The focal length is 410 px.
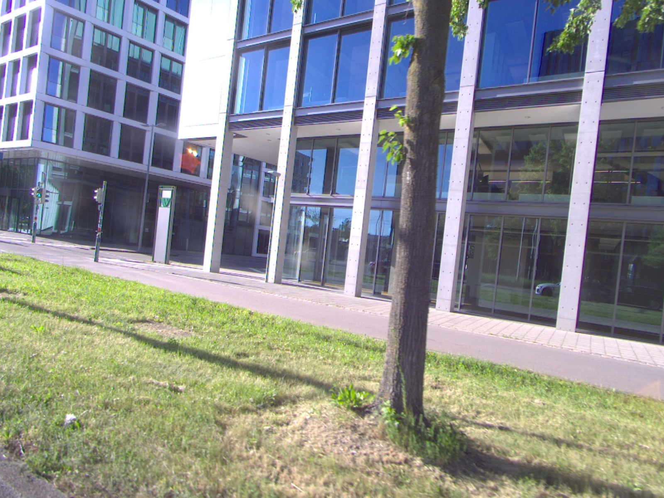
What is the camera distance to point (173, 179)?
3935 cm

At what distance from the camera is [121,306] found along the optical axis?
737cm

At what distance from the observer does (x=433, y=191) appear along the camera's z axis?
306 cm

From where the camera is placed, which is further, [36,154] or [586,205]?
[36,154]

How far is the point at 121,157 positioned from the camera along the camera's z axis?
119 ft

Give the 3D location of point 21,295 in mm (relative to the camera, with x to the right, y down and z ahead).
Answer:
(-5426, 794, 7425)

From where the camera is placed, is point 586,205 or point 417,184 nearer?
point 417,184

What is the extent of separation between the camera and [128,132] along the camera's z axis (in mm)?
36356

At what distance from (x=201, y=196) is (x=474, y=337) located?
136 ft

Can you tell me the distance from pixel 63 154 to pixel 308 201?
2465cm

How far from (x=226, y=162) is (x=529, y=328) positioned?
15424 mm

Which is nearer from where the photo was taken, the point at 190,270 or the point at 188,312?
the point at 188,312

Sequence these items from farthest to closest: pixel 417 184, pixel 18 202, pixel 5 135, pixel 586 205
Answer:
pixel 18 202, pixel 5 135, pixel 586 205, pixel 417 184

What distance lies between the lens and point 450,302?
44.7 ft

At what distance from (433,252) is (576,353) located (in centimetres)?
757

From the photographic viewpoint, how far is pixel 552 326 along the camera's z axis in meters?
13.6

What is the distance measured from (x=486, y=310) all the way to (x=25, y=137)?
117 feet

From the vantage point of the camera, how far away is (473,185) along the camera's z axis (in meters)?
15.5

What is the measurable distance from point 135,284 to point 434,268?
39.3 feet

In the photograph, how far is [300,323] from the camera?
29.6ft

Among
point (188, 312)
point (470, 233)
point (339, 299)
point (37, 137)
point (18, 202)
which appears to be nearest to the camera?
point (188, 312)

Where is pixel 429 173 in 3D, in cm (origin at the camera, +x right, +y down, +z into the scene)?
(73, -54, 303)

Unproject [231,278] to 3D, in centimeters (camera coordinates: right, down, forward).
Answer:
(-436, 124, 1802)
